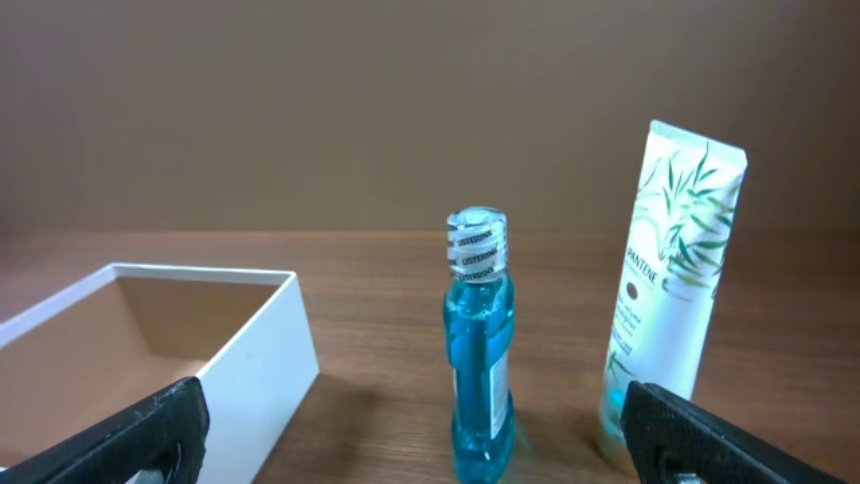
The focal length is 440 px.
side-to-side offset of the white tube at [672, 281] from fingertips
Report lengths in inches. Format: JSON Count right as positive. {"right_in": 4.6}
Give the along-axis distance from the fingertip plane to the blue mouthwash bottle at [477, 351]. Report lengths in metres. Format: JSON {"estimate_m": 0.108}
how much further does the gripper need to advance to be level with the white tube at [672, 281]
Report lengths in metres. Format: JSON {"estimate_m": 0.109}
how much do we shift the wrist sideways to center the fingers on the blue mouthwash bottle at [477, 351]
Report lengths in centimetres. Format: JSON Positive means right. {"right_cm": 2.6}
